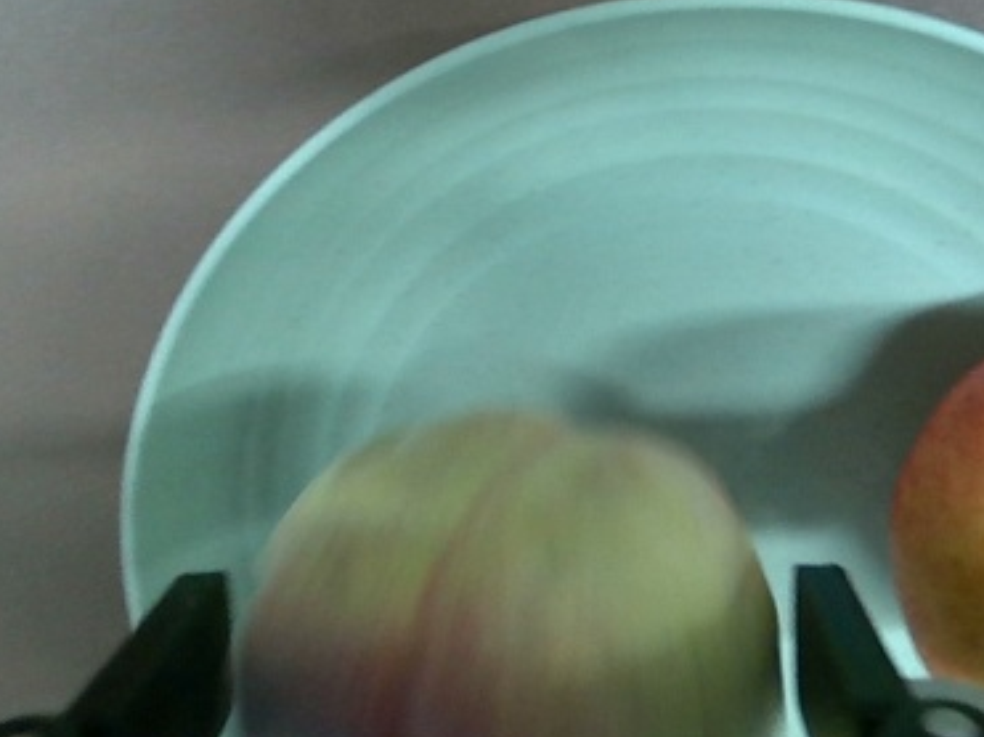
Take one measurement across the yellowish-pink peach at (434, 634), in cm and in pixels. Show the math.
Actual size: about 7.0 cm
Edge pixels: (240, 634), (778, 634)
Size in pixels = 778 - 240 = 538 px
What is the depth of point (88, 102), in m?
0.199
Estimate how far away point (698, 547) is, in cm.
13.0
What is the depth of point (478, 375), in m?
0.202
